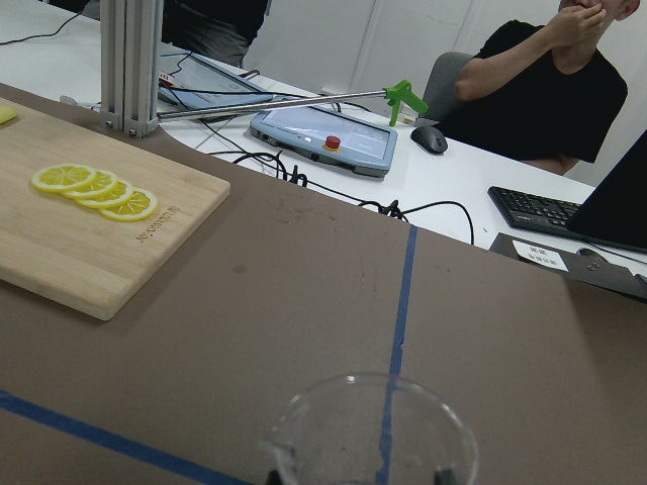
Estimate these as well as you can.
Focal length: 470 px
[request] Estimate depth: the spot at [234, 231].
Options: 51.1 cm | 333.1 cm | 178.3 cm | 95.5 cm
[reply] 51.1 cm
[request] Estimate depth: the spot at [277, 281].
Options: 21.3 cm | 102.7 cm | 46.8 cm | 225.4 cm
[reply] 46.8 cm
[request] Estimate depth: the spot at [83, 273].
Options: 23.8 cm | 62.9 cm | 38.7 cm
[reply] 38.7 cm
